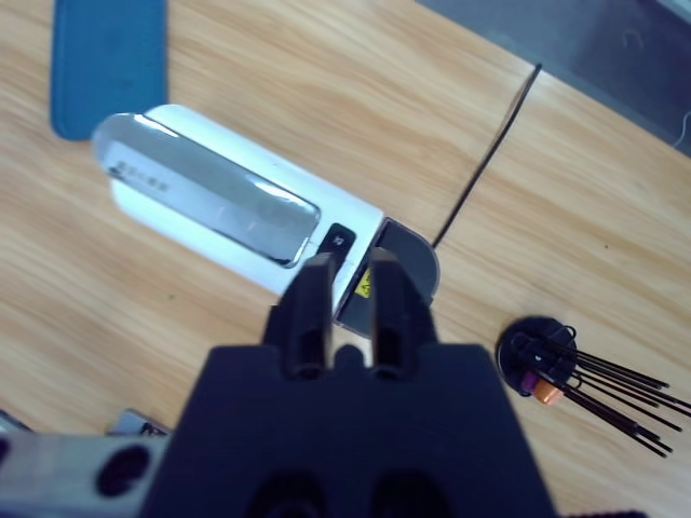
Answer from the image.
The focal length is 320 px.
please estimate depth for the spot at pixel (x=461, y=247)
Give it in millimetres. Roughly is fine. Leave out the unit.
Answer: 446
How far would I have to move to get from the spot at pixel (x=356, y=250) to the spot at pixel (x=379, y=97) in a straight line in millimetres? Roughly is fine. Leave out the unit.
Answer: 314
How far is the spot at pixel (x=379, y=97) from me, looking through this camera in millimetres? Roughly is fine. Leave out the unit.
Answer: 442
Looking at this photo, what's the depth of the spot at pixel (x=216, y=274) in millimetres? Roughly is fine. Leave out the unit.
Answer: 447
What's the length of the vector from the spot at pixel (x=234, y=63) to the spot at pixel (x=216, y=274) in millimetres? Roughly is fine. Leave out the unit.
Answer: 294
